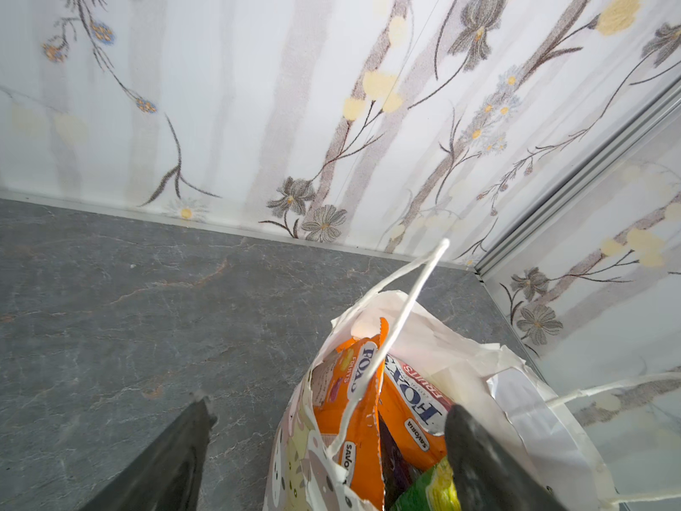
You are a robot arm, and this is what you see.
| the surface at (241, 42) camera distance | 0.380 m |
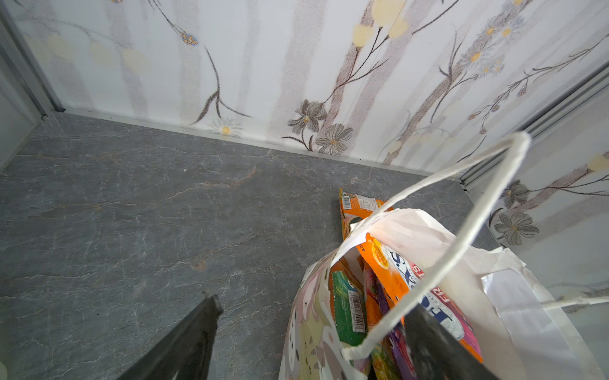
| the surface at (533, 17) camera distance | 0.441 m |
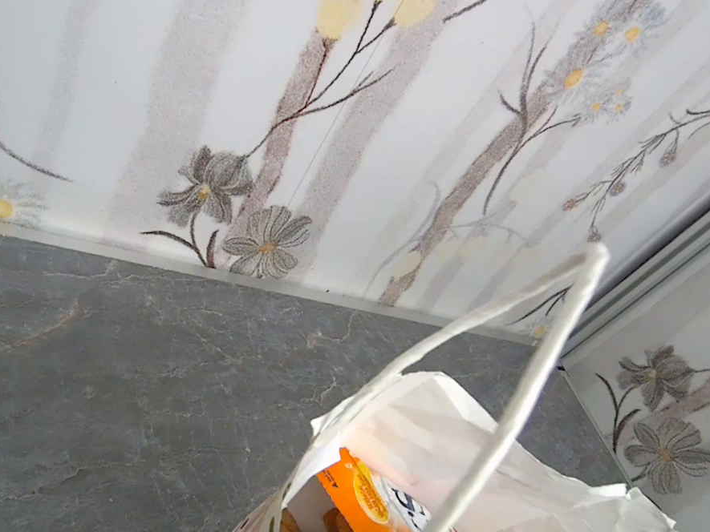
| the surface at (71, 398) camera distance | 0.391 m |
